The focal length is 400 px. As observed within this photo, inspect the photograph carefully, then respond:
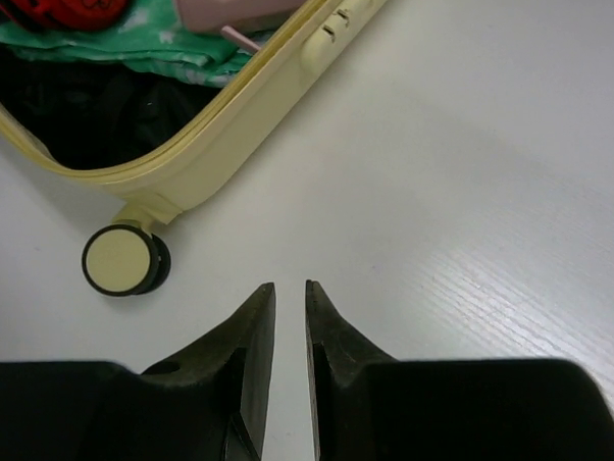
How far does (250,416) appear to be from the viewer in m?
0.083

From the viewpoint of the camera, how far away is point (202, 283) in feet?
1.091

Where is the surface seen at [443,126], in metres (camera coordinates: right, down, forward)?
(0.115, -0.088, 0.343)

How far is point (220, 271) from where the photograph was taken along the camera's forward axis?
1.092ft

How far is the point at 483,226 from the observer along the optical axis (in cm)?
31.1

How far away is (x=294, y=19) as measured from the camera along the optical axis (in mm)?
274

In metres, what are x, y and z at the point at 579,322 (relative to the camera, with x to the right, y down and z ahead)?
(0.191, 0.065, 0.279)

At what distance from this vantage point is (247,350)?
83mm

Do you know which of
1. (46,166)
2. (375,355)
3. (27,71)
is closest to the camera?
(375,355)

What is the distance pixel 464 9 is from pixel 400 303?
0.925 ft

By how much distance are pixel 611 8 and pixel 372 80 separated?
0.698ft

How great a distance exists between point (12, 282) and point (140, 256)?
0.536 ft

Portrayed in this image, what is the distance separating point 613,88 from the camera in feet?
1.083

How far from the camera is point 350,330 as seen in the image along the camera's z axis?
0.096m

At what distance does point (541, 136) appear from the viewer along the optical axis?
32.7 cm

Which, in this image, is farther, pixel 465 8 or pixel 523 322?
pixel 465 8

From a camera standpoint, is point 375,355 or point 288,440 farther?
point 288,440

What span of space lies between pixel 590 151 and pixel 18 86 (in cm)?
52.1

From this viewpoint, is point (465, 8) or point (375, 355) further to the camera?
point (465, 8)

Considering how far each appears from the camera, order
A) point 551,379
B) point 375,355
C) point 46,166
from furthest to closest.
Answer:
point 46,166, point 375,355, point 551,379

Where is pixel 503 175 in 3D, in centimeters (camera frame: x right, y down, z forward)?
(15.6, -4.3, 32.1)

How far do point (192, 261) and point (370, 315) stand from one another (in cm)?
15.4

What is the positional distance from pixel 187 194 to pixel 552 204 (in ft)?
0.912
